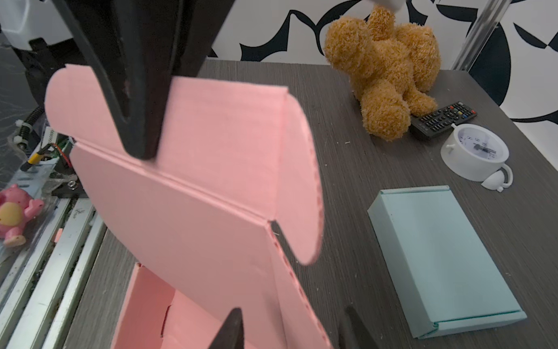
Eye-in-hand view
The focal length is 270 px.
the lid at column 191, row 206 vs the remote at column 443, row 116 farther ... the remote
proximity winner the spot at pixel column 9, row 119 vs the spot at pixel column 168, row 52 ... the spot at pixel column 168, row 52
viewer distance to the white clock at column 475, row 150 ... 42.9 cm
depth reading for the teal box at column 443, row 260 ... 29.3 cm
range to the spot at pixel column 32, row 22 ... 27.3 cm
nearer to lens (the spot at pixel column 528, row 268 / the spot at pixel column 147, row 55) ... the spot at pixel column 147, row 55
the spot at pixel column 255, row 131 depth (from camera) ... 7.8 cm
